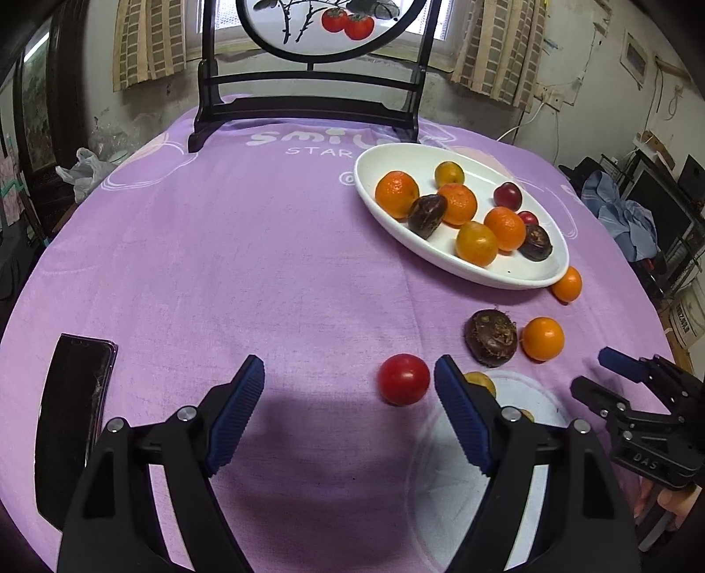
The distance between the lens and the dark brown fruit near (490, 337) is 16 centimeters.
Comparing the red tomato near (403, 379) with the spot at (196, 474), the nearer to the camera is the spot at (196, 474).
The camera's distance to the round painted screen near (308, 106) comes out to 36 centimeters.
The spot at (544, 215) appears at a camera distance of 27 centimeters.
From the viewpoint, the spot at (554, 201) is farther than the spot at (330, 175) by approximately 7 centimeters.
